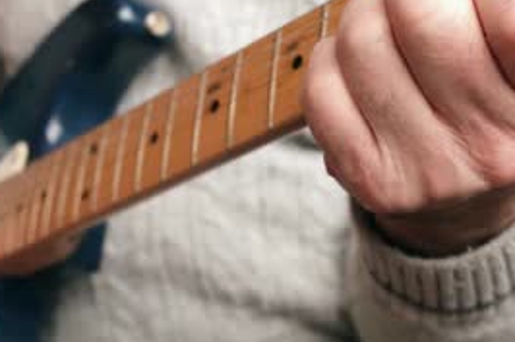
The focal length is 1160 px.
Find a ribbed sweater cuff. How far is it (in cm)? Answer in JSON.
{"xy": [465, 267], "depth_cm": 56.0}
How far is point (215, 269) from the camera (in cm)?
75.8
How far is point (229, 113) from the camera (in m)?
0.540
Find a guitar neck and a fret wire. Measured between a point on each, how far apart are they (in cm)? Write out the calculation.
Guitar neck: at (275, 76), depth ≈ 52.1 cm
Fret wire: at (235, 99), depth ≈ 54.0 cm
Gap across the image ≈ 2.1 cm
Depth gap = 54.0 − 52.1 = 1.9 cm
Straight-line distance = √(gap across the image² + depth gap²) = √(2.1² + 1.9²) = 2.8 cm
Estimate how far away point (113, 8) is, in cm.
77.9
